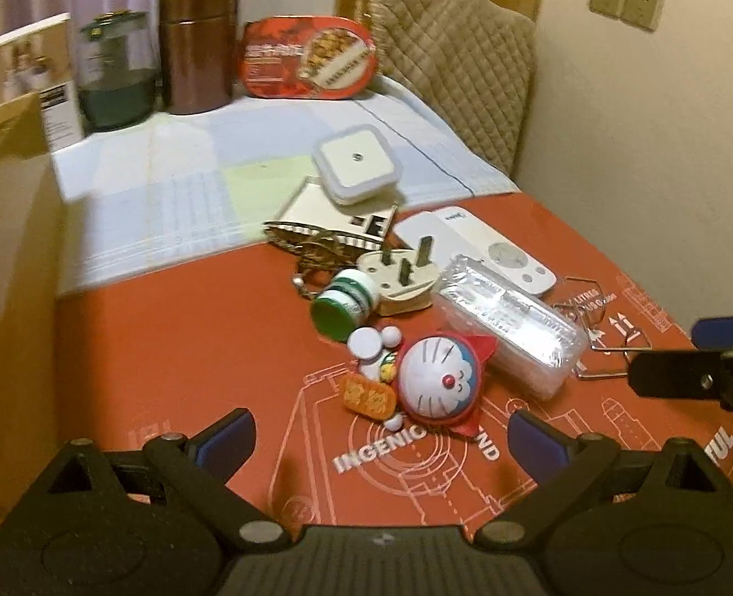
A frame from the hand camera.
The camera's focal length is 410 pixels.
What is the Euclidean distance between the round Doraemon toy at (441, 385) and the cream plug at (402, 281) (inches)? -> About 3.7 in, straight-line.
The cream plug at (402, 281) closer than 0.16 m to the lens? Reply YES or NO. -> NO
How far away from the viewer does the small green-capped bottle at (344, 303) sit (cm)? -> 23.1 cm, roughly.
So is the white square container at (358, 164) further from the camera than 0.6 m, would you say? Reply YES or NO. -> NO
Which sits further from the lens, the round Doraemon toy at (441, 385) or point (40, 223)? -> Point (40, 223) is the more distant one.
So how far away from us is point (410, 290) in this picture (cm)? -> 25.9 cm.
